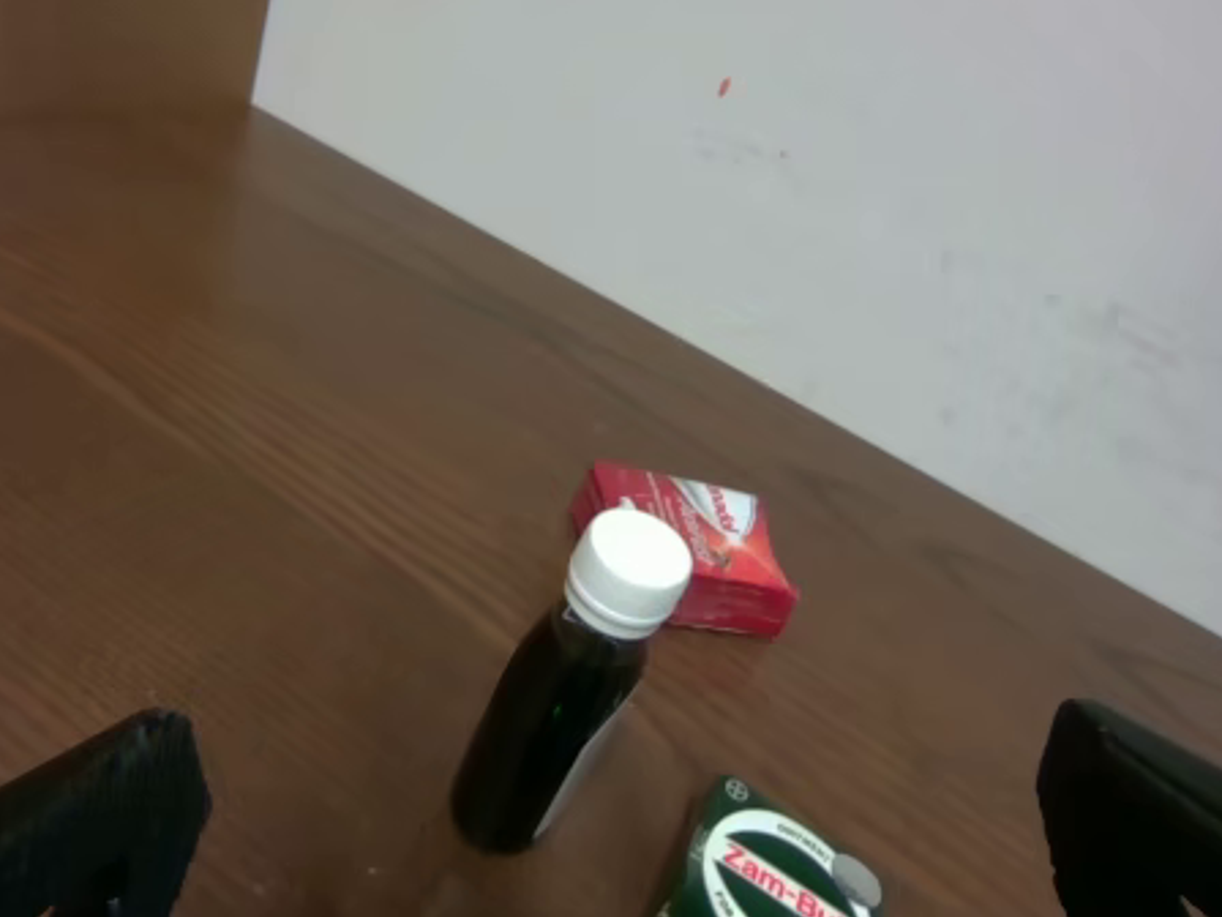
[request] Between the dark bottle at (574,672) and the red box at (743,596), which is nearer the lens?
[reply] The dark bottle
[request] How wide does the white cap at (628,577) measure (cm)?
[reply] 2.9cm
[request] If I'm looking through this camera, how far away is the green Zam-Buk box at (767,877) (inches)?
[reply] 10.4in
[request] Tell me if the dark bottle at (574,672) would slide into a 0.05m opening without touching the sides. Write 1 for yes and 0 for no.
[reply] 1
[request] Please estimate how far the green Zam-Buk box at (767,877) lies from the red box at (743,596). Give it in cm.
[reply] 13.0cm
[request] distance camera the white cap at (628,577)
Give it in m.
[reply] 0.217m
